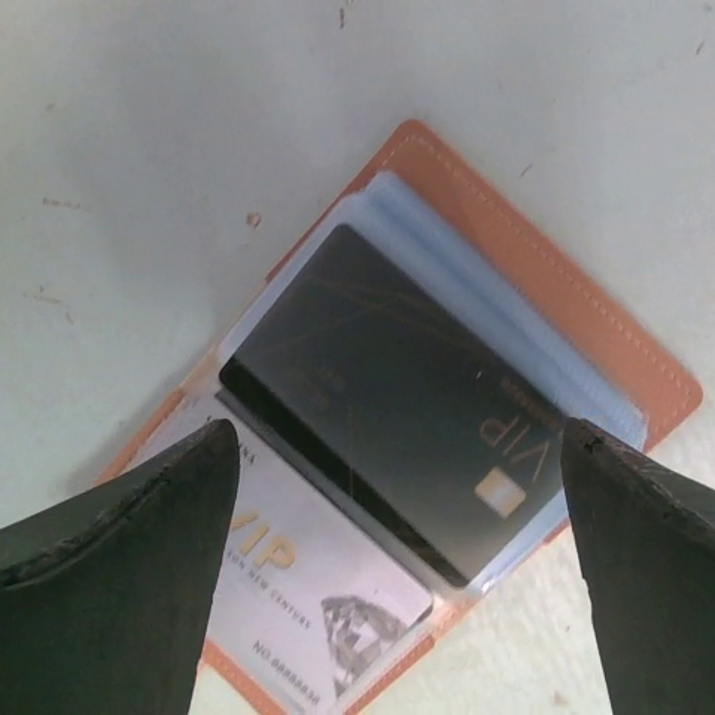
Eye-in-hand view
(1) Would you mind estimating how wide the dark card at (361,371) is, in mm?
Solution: 54 mm
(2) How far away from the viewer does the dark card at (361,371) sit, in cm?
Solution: 16.4 cm
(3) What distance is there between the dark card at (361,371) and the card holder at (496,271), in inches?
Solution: 1.7 in
